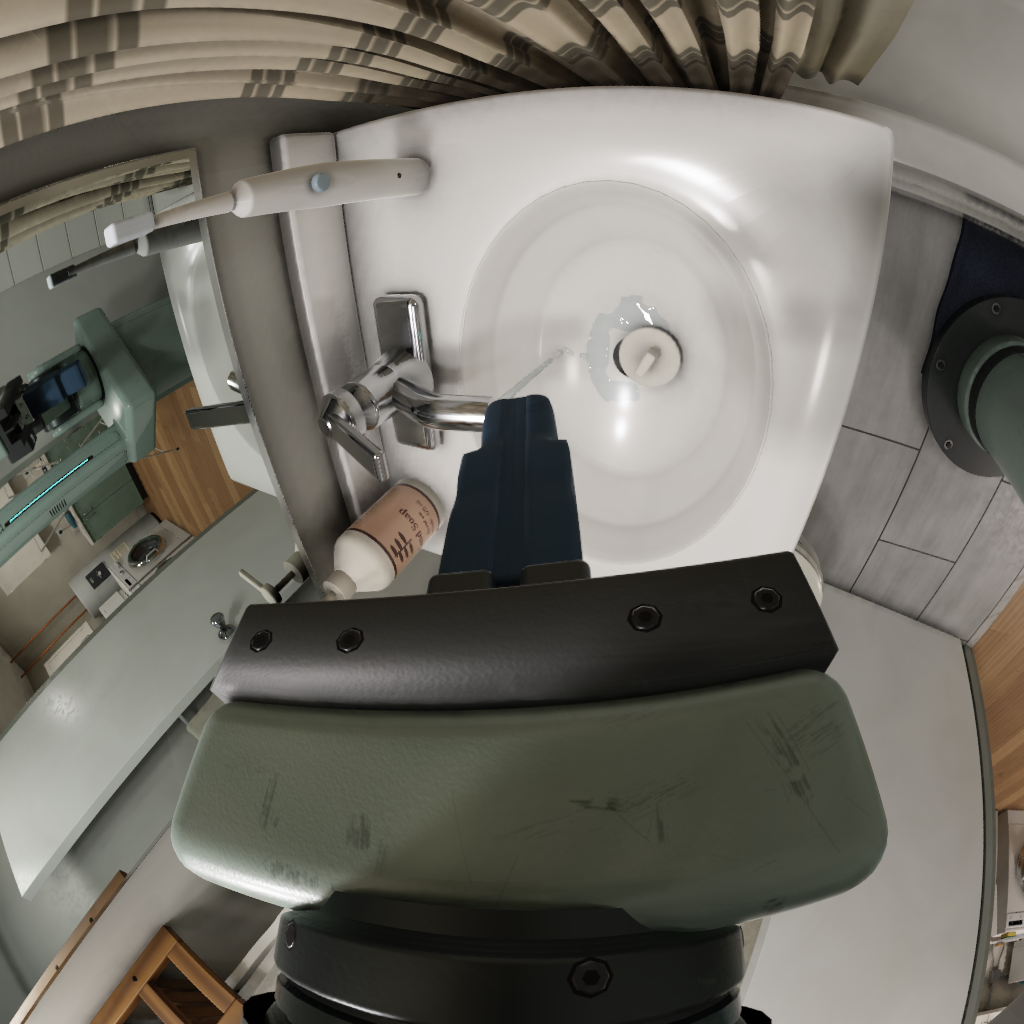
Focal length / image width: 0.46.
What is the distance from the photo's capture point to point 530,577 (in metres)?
0.082

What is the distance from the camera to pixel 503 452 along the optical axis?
0.389ft

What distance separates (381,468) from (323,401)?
0.097m

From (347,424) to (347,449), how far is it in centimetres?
1.8

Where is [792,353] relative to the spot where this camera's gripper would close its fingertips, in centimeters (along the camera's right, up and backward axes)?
(18.0, 7.9, -10.7)

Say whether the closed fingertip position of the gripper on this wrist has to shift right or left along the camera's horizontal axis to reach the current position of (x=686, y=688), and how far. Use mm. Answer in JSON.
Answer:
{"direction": "right", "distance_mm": 18}

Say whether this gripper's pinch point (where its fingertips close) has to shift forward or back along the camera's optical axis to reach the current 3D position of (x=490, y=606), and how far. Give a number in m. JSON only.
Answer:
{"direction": "back", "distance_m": 0.084}

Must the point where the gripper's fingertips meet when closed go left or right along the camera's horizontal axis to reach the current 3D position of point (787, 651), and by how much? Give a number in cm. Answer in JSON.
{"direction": "right", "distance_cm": 3.1}

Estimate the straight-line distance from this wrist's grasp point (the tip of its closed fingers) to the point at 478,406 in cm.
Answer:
17.6

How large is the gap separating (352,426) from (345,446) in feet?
0.054

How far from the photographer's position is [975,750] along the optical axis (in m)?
0.767

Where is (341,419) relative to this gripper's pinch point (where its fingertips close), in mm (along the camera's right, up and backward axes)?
(-125, 41, -164)

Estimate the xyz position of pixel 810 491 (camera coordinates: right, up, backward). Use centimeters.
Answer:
(22.5, 1.5, -30.6)

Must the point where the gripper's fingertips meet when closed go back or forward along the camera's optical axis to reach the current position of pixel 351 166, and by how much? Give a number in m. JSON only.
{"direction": "forward", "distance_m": 0.073}

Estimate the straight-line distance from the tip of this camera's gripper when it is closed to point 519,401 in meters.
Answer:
0.015

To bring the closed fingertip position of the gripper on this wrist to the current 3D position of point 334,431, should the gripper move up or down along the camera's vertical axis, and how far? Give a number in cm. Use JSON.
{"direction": "up", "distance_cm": 3.4}

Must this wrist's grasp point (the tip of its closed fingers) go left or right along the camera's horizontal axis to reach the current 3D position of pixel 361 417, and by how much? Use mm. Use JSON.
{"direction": "left", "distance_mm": 116}

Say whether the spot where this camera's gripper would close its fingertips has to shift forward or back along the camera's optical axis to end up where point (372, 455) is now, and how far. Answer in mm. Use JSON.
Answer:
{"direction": "forward", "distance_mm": 125}

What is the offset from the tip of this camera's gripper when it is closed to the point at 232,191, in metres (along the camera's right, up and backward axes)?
(-0.148, 0.140, -0.021)

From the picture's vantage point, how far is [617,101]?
8.20 inches
